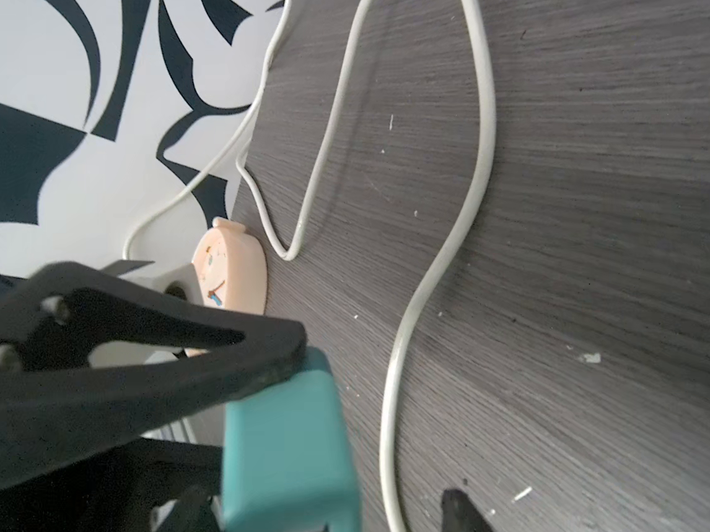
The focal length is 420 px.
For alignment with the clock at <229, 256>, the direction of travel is left.
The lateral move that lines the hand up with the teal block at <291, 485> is 10 mm to the left.
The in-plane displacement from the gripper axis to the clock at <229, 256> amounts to 100 mm to the left and 63 mm down.
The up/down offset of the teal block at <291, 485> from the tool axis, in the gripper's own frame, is 20 mm up.
